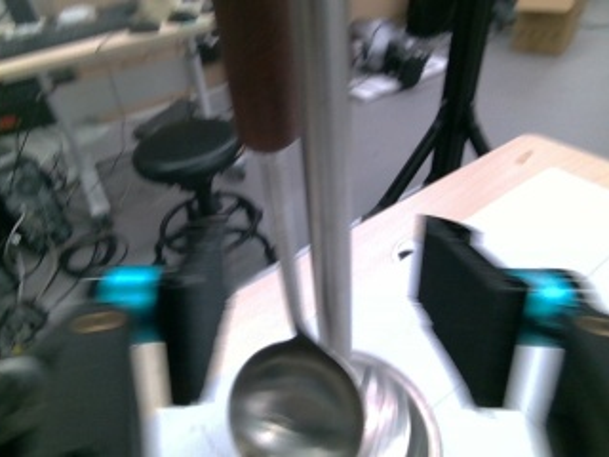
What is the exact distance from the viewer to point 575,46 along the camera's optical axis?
8.911ft

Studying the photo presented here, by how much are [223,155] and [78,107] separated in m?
0.934

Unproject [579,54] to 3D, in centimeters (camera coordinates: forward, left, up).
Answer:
(262.2, -169.6, 107.7)

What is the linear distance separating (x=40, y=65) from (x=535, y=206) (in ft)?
4.198

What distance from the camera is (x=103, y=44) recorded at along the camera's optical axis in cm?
119.3

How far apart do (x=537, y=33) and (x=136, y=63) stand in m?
2.389

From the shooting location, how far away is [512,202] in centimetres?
52.0

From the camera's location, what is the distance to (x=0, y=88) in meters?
2.075

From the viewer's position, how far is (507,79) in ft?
7.986

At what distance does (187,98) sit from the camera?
233.7cm

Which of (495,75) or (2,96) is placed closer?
(2,96)

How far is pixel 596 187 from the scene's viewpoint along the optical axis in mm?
535

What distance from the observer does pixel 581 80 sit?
7.634ft

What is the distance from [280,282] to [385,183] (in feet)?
4.447

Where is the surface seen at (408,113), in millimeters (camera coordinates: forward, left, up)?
(2187, -539, 602)

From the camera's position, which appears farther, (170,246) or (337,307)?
(170,246)

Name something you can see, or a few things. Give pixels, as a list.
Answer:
- ladle bowl [294, 400]

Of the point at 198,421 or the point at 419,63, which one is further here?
the point at 419,63
